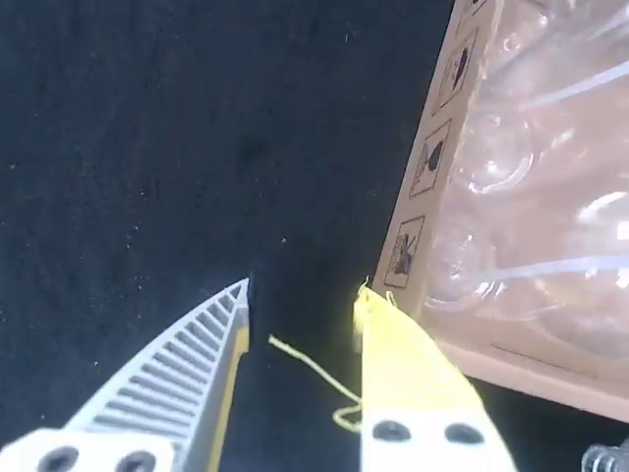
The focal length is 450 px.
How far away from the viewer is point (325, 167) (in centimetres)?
16.8

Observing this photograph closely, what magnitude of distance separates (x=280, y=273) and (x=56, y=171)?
0.086 metres

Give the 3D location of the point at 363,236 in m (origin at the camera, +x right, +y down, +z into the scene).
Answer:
(0.023, 0.002, 0.168)

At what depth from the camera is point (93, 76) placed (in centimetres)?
16.1

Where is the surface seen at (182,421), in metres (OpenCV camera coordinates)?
(-0.022, 0.035, 0.082)

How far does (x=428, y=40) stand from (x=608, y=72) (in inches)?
3.09

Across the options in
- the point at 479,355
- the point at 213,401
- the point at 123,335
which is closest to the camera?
the point at 213,401

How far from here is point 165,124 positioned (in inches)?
6.39

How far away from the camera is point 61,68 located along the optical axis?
0.160 meters

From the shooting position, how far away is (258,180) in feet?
0.541

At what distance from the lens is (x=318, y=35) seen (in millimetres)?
172

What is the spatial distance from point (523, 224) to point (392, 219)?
0.053 meters

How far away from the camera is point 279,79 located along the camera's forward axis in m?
0.169

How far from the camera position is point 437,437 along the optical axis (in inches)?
2.99

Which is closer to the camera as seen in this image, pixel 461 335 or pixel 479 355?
pixel 479 355

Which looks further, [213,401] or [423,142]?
[423,142]

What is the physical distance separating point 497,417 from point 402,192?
91mm

